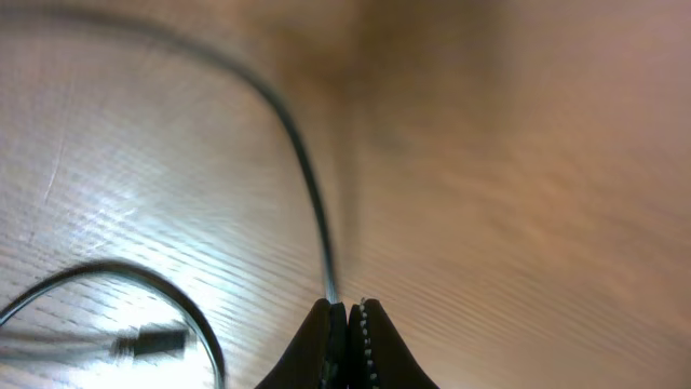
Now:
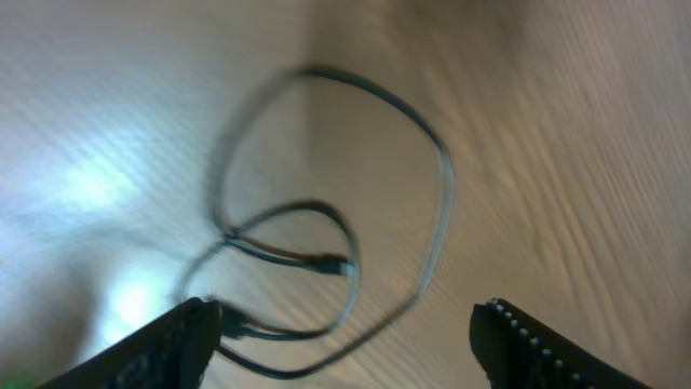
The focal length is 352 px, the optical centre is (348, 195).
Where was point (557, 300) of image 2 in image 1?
[550, 280]
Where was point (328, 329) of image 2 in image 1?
out of view
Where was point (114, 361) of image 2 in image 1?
on the gripper
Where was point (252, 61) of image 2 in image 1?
out of view
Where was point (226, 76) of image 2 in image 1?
out of view
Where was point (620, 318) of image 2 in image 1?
[648, 277]
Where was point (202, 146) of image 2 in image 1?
out of view
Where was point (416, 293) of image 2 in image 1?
hidden
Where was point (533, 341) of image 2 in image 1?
on the gripper
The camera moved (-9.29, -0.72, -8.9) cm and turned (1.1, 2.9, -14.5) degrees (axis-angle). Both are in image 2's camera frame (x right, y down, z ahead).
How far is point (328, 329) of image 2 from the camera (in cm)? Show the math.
In image 1: out of view, so can't triangulate
Depth ≈ 27.2 cm
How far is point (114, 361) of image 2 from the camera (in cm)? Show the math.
In image 1: it moves with the camera, so can't triangulate
Depth ≈ 6.1 cm
